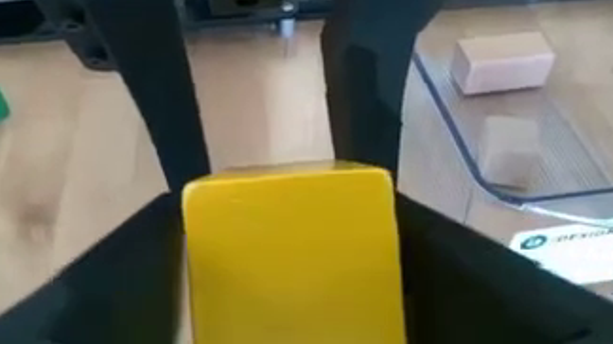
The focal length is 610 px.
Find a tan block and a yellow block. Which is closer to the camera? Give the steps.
Tan block: at (500, 63), depth ≈ 42.3 cm
Yellow block: at (294, 244), depth ≈ 8.6 cm
Compare the depths: 8.6 < 42.3
Closer: yellow block
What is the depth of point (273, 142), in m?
0.424
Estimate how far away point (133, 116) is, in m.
0.452
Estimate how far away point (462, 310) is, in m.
0.075
